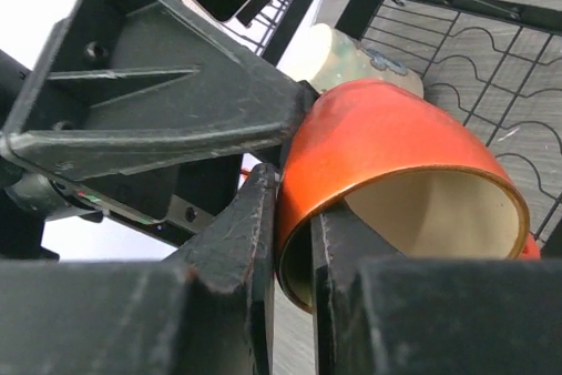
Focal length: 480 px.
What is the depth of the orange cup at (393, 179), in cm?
11.3
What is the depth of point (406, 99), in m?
0.129
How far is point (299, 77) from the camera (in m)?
0.500
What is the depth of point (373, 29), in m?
0.680
